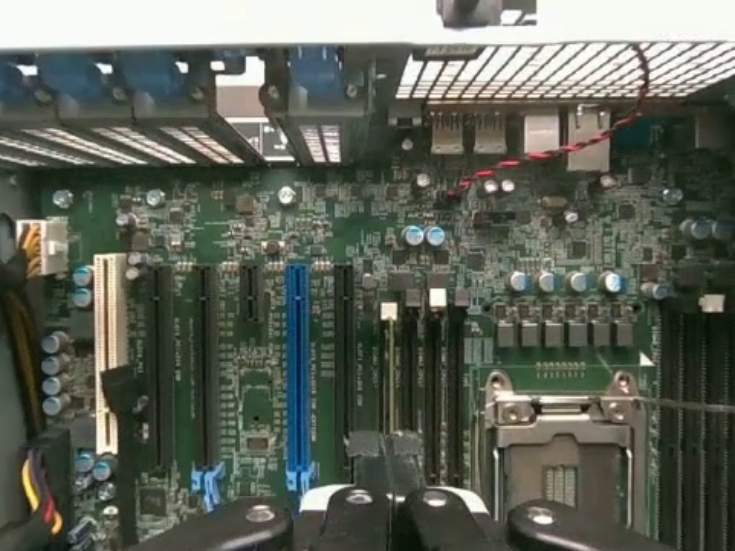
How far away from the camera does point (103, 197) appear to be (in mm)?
262

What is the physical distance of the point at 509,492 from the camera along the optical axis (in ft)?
0.89

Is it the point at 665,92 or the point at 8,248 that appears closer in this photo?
the point at 665,92

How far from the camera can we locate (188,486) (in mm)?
272

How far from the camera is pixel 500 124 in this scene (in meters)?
0.25

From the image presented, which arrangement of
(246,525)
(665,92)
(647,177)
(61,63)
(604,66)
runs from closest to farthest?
(246,525)
(61,63)
(604,66)
(665,92)
(647,177)

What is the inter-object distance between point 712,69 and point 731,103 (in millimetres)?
36

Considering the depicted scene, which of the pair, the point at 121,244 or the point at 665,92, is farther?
the point at 121,244

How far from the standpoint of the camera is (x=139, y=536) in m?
0.27

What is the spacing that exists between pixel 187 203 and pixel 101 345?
2.79 inches

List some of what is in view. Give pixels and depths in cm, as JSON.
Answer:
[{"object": "empty processor socket", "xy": [558, 446], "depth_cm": 27.2}, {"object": "motherboard", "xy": [251, 377], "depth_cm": 26.9}]

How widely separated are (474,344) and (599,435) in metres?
0.07

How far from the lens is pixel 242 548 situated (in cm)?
9.1

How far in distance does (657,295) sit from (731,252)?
42 millimetres

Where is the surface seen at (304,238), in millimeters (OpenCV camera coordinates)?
(-28, -16, 266)

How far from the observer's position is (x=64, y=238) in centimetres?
25.9

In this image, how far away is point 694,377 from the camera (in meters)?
0.27

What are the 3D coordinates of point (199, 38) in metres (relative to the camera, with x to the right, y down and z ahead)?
(-0.033, -0.046, 0.113)
